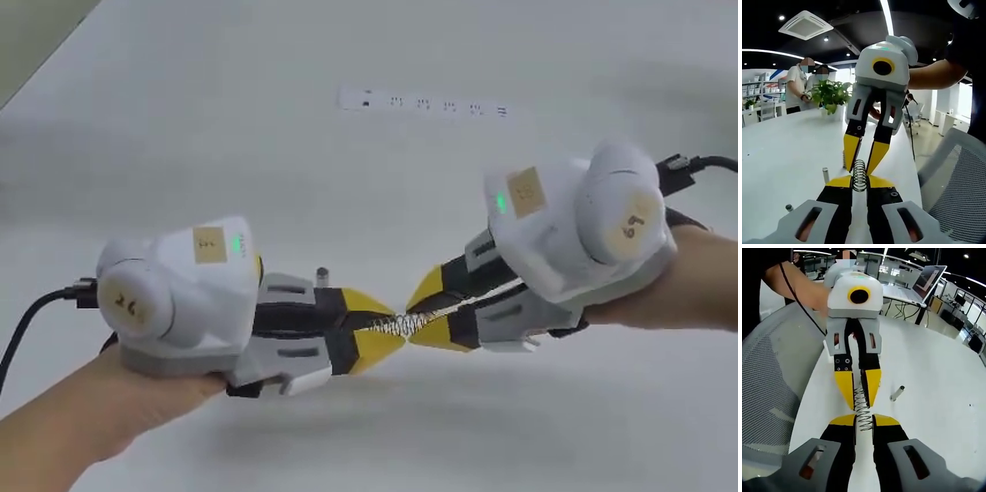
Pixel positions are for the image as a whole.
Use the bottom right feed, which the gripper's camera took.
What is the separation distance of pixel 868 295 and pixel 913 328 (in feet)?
1.645

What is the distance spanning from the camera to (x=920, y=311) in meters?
0.575

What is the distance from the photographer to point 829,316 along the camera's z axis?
5.38 inches

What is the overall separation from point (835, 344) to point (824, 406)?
0.503 ft

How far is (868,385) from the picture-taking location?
0.422ft

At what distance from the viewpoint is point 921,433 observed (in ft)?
0.665

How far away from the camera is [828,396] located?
235 millimetres

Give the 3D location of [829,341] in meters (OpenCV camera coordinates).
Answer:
(-0.045, -0.037, 0.131)

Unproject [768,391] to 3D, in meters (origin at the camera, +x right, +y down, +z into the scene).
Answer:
(-0.202, 0.048, 0.160)

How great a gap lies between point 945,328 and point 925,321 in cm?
114.7

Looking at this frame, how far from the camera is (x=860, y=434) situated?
19.4 cm

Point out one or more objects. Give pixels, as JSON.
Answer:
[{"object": "spring", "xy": [860, 400]}]

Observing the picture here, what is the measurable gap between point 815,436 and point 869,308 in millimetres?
251

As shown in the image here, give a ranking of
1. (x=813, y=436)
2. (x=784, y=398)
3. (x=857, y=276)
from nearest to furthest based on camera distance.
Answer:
(x=857, y=276) → (x=813, y=436) → (x=784, y=398)

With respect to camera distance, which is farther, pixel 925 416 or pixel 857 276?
pixel 925 416

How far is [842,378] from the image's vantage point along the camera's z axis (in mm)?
122

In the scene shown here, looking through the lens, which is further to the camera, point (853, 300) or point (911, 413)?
point (911, 413)

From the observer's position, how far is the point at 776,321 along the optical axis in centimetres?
17.0
